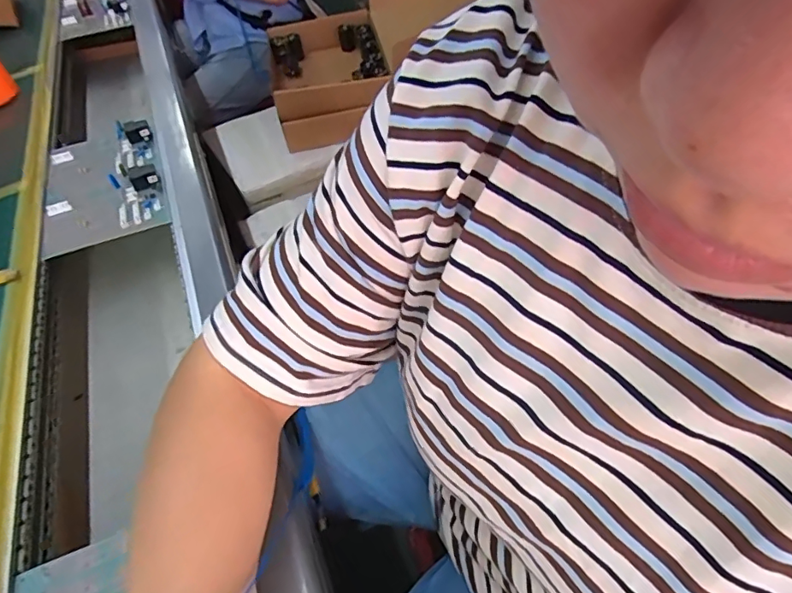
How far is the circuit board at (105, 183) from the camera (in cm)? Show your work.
Opposite edges: (43, 223), (163, 186)
Actual size: about 16.2 cm
Size in pixels = sqrt((163 - 43)^2 + (223 - 186)^2) = 126 px
Focal length: about 510 px
Depth = focal length * actual size / size in pixels = 510 * 16.2 / 126 = 65.6 cm
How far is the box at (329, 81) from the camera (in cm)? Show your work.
Opposite edges: (313, 19), (340, 143)
Actual size: about 28.4 cm
Size in pixels = sqrt((340 - 313)^2 + (143 - 19)^2) = 127 px
Depth = focal length * actual size / size in pixels = 510 * 28.4 / 127 = 114.0 cm
